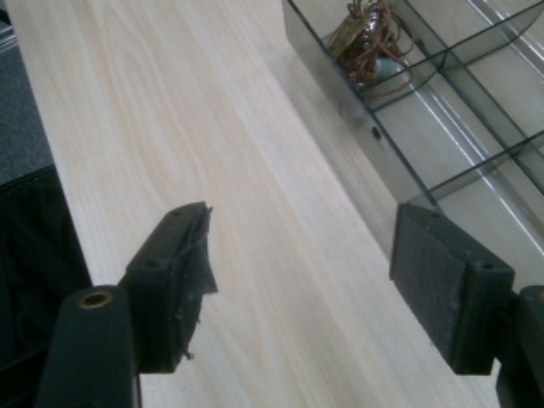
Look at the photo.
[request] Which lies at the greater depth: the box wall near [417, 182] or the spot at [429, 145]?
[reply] the spot at [429, 145]
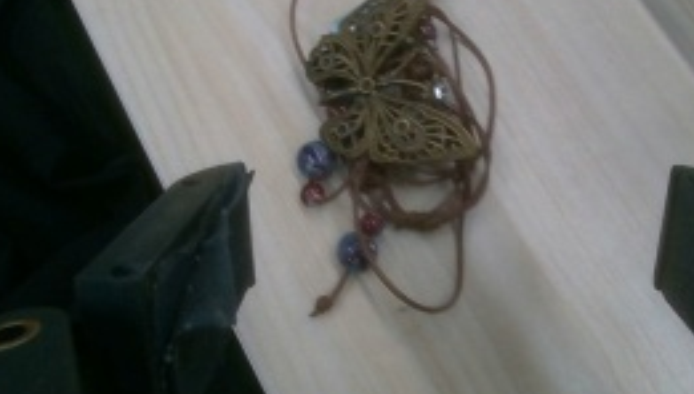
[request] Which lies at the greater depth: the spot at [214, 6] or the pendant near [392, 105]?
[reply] the spot at [214, 6]
